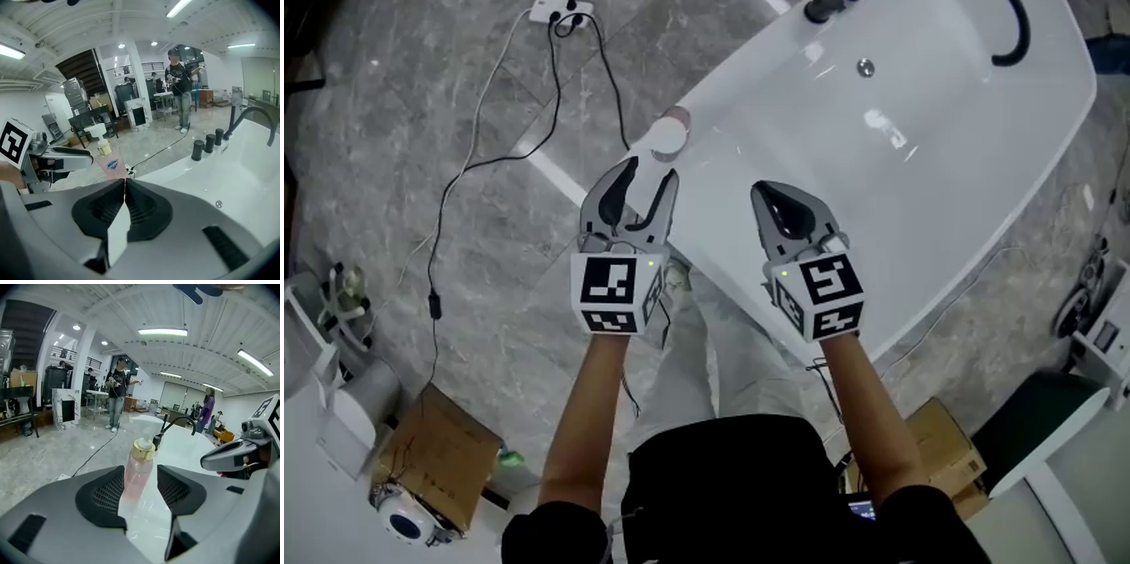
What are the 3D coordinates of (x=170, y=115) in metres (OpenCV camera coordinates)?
(1.039, -0.814, 2.732)

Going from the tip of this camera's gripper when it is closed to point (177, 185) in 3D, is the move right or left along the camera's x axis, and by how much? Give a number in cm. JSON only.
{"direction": "right", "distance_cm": 16.7}

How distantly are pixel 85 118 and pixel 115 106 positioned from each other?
994mm

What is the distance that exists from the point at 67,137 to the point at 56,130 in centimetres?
72.3

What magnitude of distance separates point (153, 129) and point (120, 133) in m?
0.900

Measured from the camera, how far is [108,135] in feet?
7.171

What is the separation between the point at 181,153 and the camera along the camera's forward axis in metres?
1.219

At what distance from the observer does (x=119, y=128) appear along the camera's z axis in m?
2.398

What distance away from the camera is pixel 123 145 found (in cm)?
168.2

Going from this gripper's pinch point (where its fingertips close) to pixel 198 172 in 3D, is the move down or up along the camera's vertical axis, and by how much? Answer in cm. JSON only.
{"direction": "down", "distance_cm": 8.0}

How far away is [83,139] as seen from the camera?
2187 mm

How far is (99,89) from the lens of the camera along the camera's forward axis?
10.220 ft

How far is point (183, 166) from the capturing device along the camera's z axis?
336mm

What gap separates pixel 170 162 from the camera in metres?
1.104

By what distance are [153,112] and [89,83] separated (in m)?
2.903

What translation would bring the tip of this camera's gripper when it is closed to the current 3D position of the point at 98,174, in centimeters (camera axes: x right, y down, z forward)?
(-59.1, 47.9, 98.8)

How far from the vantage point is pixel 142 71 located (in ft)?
6.143

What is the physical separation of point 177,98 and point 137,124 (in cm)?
108.0

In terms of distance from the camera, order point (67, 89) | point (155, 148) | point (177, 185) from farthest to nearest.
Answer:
1. point (67, 89)
2. point (155, 148)
3. point (177, 185)

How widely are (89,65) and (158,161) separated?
3.593 metres

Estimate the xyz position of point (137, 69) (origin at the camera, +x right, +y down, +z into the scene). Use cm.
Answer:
(1.3, -188.4, 182.3)

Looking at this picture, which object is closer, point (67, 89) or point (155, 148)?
point (155, 148)

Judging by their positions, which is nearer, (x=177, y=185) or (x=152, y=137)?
(x=177, y=185)

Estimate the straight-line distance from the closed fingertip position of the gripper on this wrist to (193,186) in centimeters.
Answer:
30.7

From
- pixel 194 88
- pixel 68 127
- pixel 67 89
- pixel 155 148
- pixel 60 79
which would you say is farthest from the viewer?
pixel 194 88

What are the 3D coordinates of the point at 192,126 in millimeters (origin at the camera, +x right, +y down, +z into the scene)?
(1274, -330, 1889)

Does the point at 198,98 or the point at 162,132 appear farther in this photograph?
the point at 198,98
